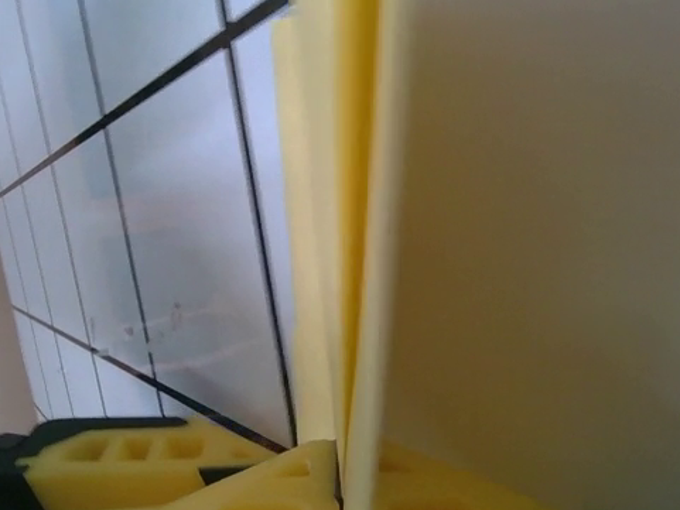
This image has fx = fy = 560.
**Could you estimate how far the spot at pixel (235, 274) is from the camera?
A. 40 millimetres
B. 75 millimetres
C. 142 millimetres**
C

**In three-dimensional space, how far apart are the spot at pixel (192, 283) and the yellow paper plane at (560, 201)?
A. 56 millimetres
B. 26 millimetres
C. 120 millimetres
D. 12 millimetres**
C

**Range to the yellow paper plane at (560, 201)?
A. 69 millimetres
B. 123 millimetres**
A

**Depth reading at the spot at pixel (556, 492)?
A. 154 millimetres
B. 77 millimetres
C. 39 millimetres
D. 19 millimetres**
B

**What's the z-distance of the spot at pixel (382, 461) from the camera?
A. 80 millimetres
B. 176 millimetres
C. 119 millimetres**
A

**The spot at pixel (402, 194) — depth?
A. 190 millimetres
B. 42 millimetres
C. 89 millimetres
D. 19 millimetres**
C

